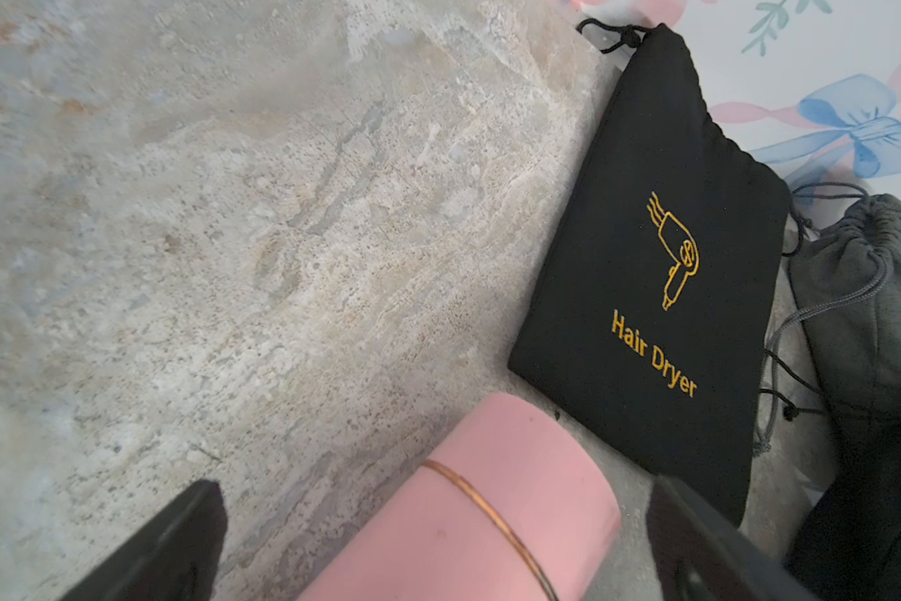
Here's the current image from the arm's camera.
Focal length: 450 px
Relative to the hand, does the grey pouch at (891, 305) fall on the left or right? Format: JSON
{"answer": "right"}
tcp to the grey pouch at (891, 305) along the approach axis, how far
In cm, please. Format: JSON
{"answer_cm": 21.1}
